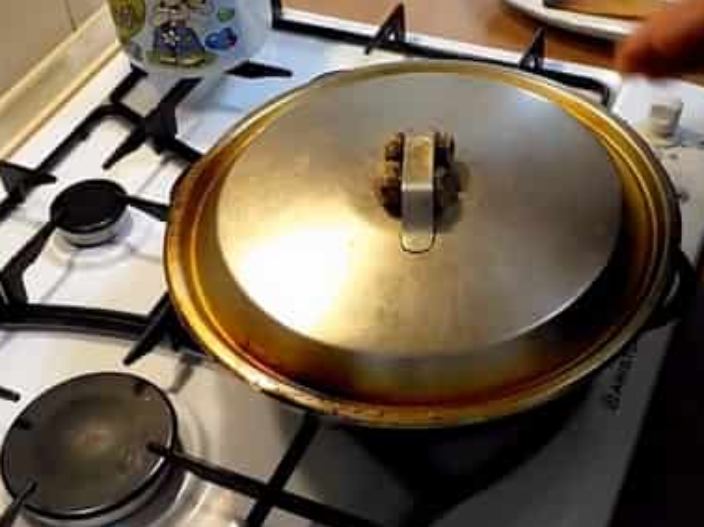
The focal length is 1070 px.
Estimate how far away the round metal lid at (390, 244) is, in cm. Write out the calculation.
Edges: (163, 241), (682, 241)
Physical span ≈ 25.1 cm
Span in pixels = 682 - 163 = 519 px
Distance = focal length × physical span / span in pixels = 1070 × 25.1 / 519 = 51.7 cm
